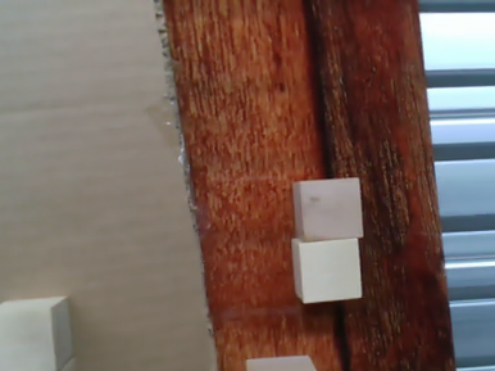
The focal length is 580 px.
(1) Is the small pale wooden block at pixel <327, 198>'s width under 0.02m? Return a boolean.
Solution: False
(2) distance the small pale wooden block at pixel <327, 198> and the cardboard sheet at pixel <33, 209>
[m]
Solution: 0.145
